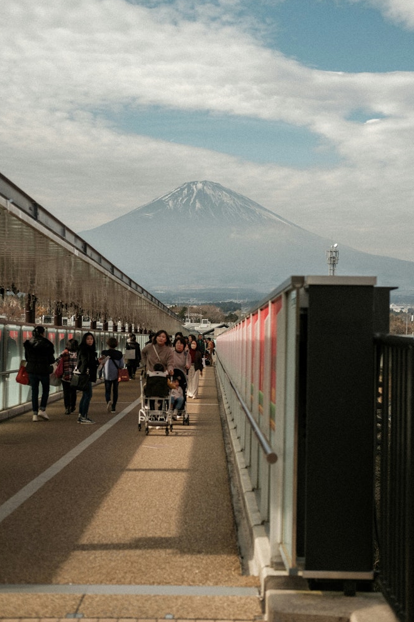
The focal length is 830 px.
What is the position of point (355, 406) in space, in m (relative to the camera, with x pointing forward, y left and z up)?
(4.53, -0.81, -0.52)

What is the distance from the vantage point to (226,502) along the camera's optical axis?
8418mm

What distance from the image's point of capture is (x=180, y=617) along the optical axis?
15.3 ft

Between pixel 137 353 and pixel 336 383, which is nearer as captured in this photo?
pixel 336 383

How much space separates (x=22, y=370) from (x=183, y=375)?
3164 millimetres

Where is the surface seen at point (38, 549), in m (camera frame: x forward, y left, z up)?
(6.33, 1.29, -1.82)

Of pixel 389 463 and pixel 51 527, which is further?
pixel 51 527

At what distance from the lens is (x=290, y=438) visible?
4.84 m

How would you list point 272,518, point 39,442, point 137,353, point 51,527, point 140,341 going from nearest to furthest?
1. point 272,518
2. point 51,527
3. point 39,442
4. point 137,353
5. point 140,341

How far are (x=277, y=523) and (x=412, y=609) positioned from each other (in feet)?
5.01

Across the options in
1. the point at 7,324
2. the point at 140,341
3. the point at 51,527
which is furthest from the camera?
the point at 140,341

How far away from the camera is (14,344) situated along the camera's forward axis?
58.6 feet

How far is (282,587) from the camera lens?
474 cm

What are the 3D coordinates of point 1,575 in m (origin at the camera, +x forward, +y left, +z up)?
(5.58, 1.38, -1.78)

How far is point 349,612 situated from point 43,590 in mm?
1988

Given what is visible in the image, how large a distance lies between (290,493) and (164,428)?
11159 millimetres

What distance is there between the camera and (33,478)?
9642mm

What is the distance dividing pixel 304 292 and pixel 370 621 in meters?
1.80

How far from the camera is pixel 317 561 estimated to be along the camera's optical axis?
4542 millimetres

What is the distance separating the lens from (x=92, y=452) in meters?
12.0

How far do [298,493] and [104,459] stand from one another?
21.6 feet

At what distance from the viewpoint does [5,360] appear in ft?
56.2
